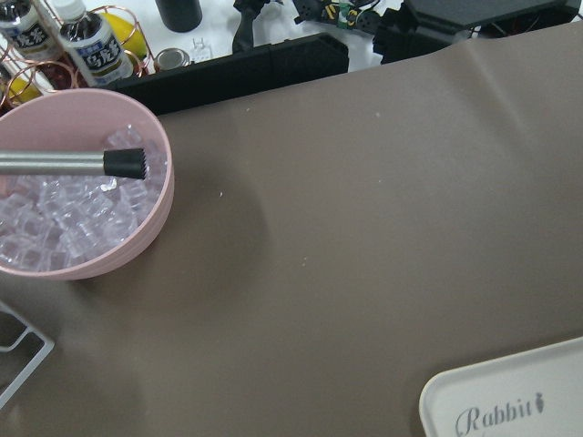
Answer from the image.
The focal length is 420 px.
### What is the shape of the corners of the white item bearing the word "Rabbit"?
The visible corner of the white item is rounded.

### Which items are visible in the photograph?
The photograph shows a pink bowl of clear cubes, a metal rod with a black tip, bottles, a copper-coloured wire holder, a white item with lettering, part of a grey frame, and black equipment.

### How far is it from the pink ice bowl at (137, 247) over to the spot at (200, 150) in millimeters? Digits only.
165

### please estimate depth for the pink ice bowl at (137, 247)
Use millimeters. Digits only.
386

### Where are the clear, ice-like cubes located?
In the pink bowl.

